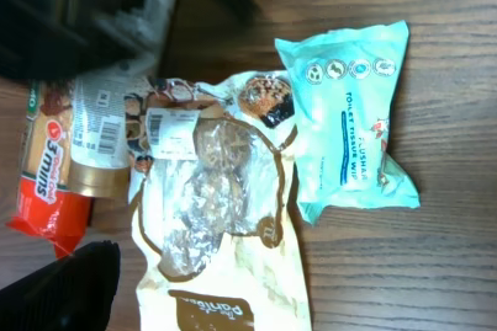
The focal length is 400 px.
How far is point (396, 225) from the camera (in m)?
0.275
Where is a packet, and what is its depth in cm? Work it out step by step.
Location: (343, 65)
Opposite edges: (340, 30), (365, 206)
Size in pixels = √((365 - 340)² + (206 - 30)²) = 178 px
Physical size ≈ 11.8 cm
Depth = focal length × physical size / size in pixels = 400 × 11.8 / 178 = 26.5 cm
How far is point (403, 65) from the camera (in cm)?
26.9
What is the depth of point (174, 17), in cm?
34.0
